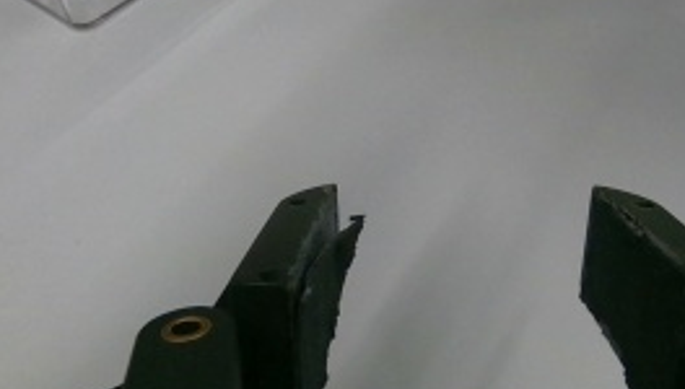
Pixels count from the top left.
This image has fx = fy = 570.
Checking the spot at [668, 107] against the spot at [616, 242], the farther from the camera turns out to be the spot at [668, 107].
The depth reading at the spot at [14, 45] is twenty-six centimetres.
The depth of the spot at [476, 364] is eighteen centimetres.
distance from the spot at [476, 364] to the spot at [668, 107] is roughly fifteen centimetres
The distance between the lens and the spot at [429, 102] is twenty-four centimetres.
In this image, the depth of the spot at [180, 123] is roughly twenty-four centimetres.
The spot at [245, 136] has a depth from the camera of twenty-three centimetres.
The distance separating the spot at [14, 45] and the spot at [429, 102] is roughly eighteen centimetres.
